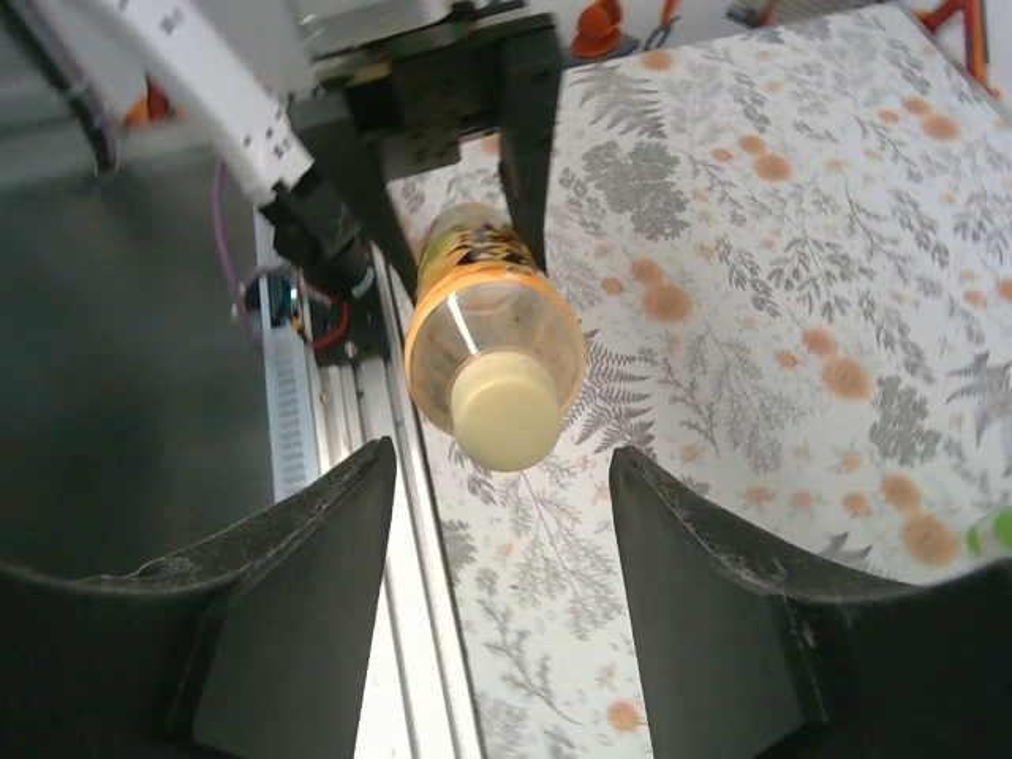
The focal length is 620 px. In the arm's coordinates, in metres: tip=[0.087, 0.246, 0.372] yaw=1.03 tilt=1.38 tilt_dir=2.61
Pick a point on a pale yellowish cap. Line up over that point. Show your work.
Pale yellowish cap: pixel (506, 408)
Going straight down, the gripper lands at: (530, 637)
Offset right in the image ~ 0.001 m
Offset up in the image ~ 0.018 m
Image right, in the arm's axes = (cos(yaw), sin(yaw)) = (cos(1.03), sin(1.03)) = (0.515, 0.857)
Image up, in the arm's axes = (-sin(yaw), cos(yaw)) = (-0.857, 0.515)
Move = offset right * image right + offset up * image up = 0.001 * (0.515, 0.857) + 0.018 * (-0.857, 0.515) = (-0.015, 0.010) m
Target = tip + move = (0.087, 0.246) + (-0.015, 0.010) = (0.072, 0.256) m
Length of the move = sqrt((-0.015)**2 + 0.010**2) = 0.018 m
Lined up before moving (within 0.02 m)? 0.018 < 0.02, so yes
